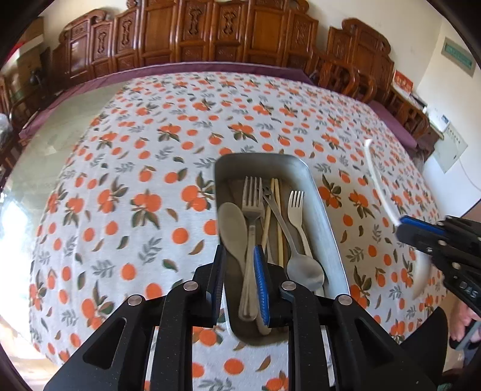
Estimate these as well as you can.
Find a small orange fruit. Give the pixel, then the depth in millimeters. I don't see a small orange fruit.
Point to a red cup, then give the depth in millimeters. I don't see the red cup anywhere in the frame.
Point to a metal spoon, then give the depth in millimeters. 304,268, 188 millimetres
For a two-finger grasp, how wide is the pale spoon at pixel 231,223? [millimeters] Reply in plain English. That'd be about 30 millimetres.
